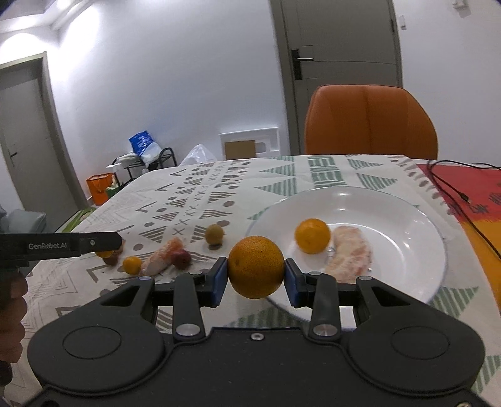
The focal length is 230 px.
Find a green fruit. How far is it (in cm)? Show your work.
Location: (214, 234)
Edge pixels: (214, 224), (214, 244)
Span in the image = 244 - 224 = 20 px
Actual span ≈ 2.6 cm
Distance = focal length * actual span / span in the image = 230 * 2.6 / 20 = 29.9 cm
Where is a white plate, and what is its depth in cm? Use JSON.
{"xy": [409, 260], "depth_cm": 20.1}
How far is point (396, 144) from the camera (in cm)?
68.3
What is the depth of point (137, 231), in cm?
33.8
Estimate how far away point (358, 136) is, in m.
0.705
